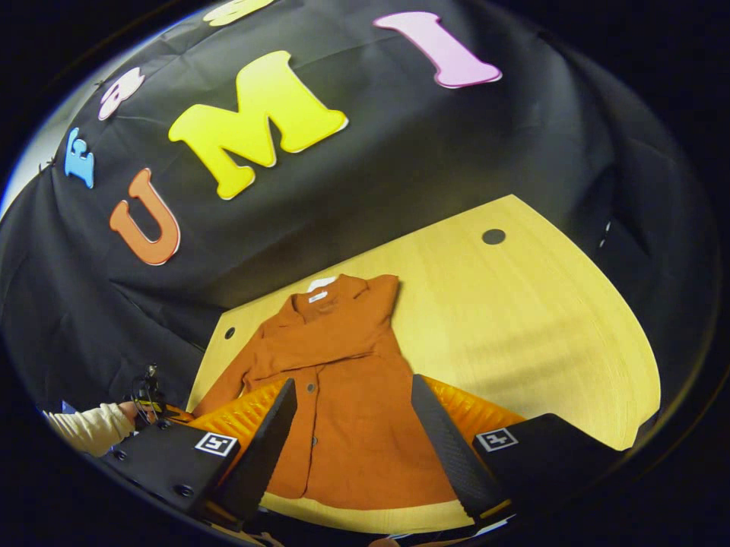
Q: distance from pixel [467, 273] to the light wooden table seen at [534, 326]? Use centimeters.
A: ~20.0 centimeters
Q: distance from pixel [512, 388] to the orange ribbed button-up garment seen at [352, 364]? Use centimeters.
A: ~27.9 centimeters
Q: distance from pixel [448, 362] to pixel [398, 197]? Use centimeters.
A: ~44.3 centimeters
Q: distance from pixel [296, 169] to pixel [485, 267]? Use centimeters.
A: ~47.1 centimeters
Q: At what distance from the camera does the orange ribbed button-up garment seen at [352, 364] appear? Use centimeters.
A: ~41.6 centimeters
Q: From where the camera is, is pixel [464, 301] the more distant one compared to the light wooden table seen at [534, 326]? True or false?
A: True
